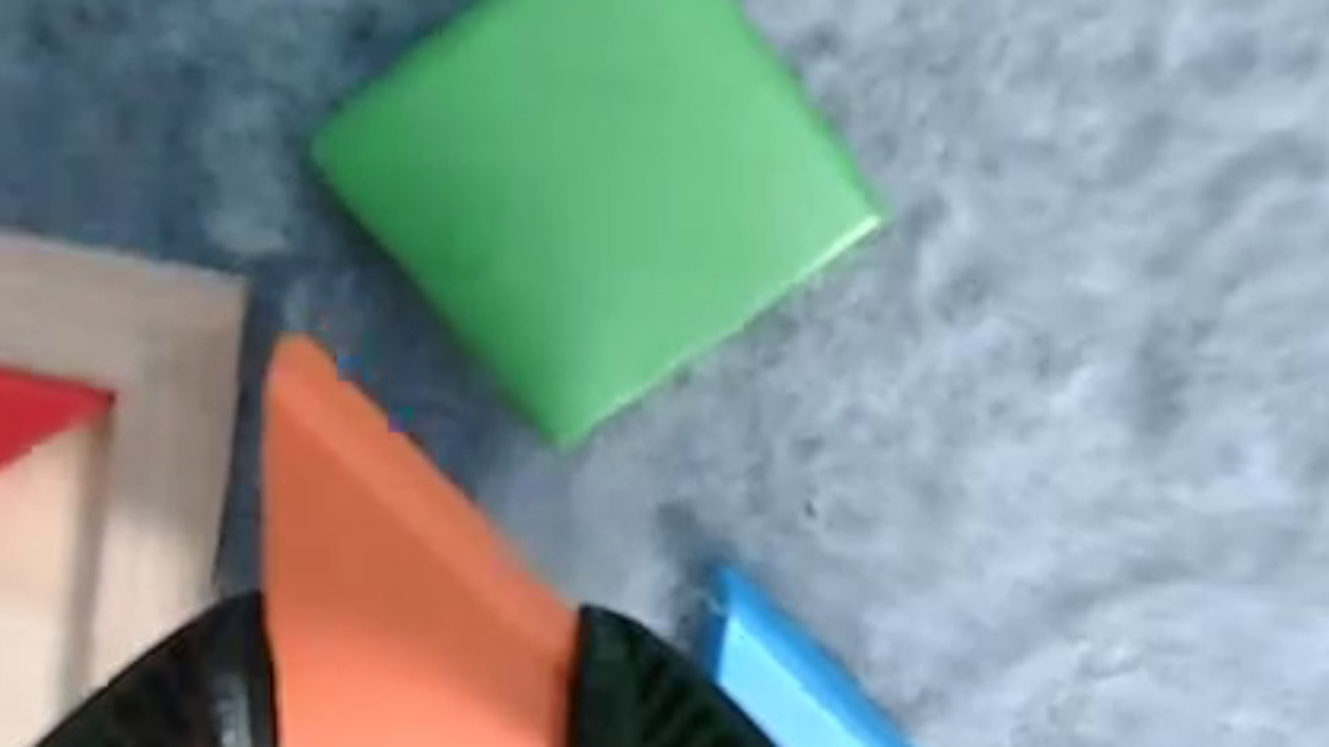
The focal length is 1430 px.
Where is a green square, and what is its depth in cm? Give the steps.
Pixel: (599, 208)
Edge pixels: (429, 297), (766, 42)
Span in pixels = sqrt((766 - 429)^2 + (297 - 42)^2) = 423 px
Physical span: about 3.5 cm
Distance from the camera = focal length * physical span / span in pixels = 1430 * 3.5 / 423 = 11.8 cm
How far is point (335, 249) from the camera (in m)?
0.132
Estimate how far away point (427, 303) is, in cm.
13.3
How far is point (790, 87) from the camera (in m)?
0.116
